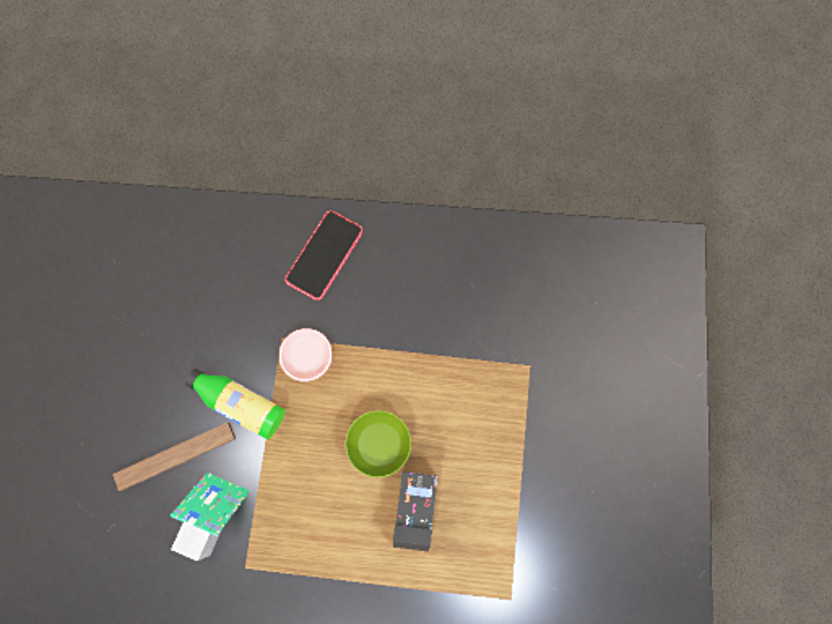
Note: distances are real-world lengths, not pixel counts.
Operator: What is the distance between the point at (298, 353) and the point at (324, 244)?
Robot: about 18.7 centimetres
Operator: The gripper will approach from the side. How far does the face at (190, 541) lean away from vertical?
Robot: about 90 degrees
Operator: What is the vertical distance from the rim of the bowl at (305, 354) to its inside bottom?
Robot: about 1.9 centimetres
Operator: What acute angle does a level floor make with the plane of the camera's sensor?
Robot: about 13 degrees
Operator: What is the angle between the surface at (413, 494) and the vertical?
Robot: about 90 degrees
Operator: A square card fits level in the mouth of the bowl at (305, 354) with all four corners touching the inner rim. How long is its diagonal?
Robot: about 7.7 centimetres
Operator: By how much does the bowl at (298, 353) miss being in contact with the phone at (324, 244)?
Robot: about 5.5 centimetres
